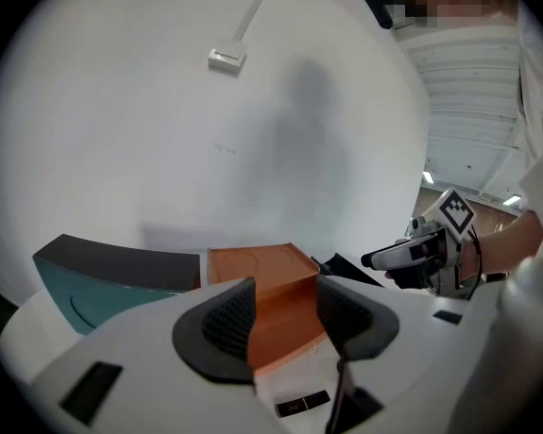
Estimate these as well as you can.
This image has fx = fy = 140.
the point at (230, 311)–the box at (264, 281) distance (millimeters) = 210
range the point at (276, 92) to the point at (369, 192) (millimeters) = 676
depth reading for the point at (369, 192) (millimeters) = 677
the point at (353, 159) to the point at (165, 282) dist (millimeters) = 716
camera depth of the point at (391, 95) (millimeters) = 514
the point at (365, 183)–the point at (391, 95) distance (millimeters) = 617
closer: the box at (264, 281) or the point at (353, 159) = box at (264, 281)
